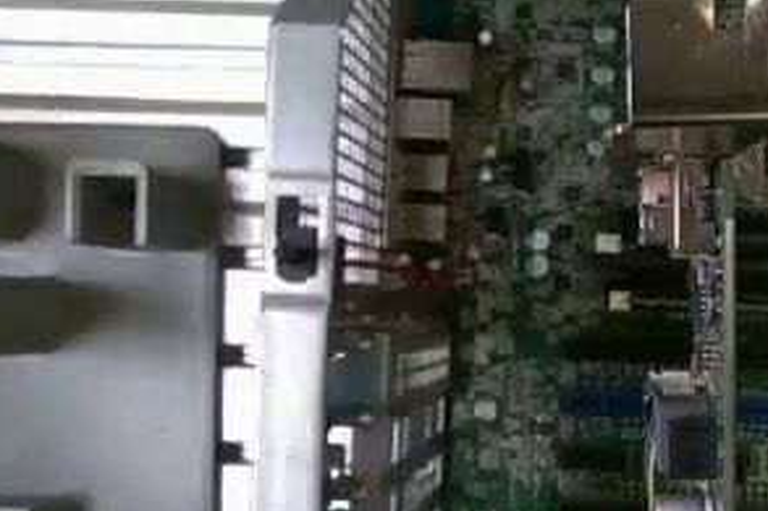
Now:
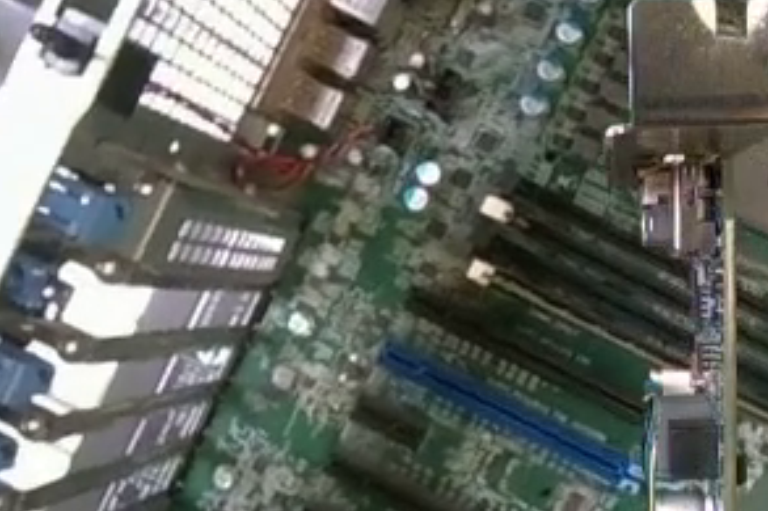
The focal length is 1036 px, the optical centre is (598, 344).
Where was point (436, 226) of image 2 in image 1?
[561, 280]
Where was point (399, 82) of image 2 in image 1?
[483, 176]
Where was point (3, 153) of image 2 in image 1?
[284, 358]
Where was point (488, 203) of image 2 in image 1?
[600, 241]
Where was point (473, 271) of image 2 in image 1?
[613, 302]
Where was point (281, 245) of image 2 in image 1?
[447, 349]
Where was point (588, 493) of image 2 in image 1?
out of view
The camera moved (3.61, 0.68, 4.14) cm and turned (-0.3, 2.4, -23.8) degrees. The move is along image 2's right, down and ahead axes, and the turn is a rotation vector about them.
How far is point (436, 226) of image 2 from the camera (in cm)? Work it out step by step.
Match in image 1: (561, 280)
Lens distortion: small
Without the rotation = (561, 280) rotated by (0.3, -2.4, 23.8) degrees = (549, 256)
Parallax in x = 549 - 436 = 113 px
Pixels from centre = 549 - 598 = -49 px
Depth = (focal length * move right - pixels from centre * move ahead) / parallax = (1036 * 3.61 - (-49) * 4.14) / 113 = (3739.96 - (-202.86)) / 113 = 3942.82 / 113 = 34.9 cm
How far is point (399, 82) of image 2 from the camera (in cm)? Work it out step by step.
Match in image 1: (483, 176)
Lens distortion: small
Without the rotation = (483, 176) rotated by (0.3, -2.4, 23.8) degrees = (519, 129)
Parallax in x = 519 - 399 = 120 px
Pixels from centre = 519 - 598 = -79 px
Depth = (focal length * move right - pixels from centre * move ahead) / parallax = (1036 * 3.61 - (-79) * 4.14) / 120 = (3739.96 - (-327.06)) / 120 = 4067.02 / 120 = 33.9 cm
